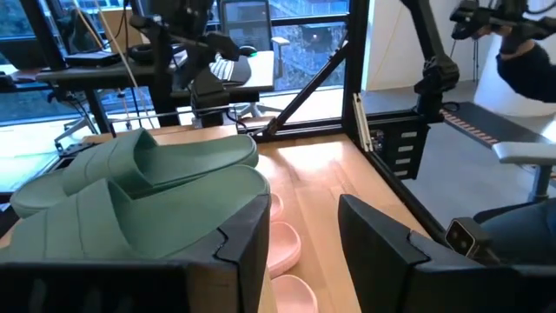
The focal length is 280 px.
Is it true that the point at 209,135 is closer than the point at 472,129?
Yes

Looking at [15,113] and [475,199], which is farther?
[15,113]

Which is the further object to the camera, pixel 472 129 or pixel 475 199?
pixel 472 129

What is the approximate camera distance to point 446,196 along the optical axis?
1.810m

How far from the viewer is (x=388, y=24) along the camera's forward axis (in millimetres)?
3074

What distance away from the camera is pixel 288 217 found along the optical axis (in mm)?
515

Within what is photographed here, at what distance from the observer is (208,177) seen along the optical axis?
31.2cm

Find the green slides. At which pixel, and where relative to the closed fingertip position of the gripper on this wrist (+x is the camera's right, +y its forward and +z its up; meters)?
[138,188], offset (-0.161, 0.187, -0.011)

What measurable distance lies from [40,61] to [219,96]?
1900mm

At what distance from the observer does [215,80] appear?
26.43 inches

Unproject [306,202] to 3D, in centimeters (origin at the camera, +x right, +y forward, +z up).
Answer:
(5.0, 55.1, -8.3)

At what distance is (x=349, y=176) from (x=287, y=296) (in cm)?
32.2

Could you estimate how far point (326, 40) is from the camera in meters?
3.289

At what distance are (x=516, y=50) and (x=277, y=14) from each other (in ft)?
9.490

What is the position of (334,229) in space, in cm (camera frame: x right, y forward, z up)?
(9.3, 48.6, -12.1)

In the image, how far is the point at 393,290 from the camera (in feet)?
0.217

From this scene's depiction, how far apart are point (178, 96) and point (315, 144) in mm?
533

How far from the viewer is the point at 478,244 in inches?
14.96
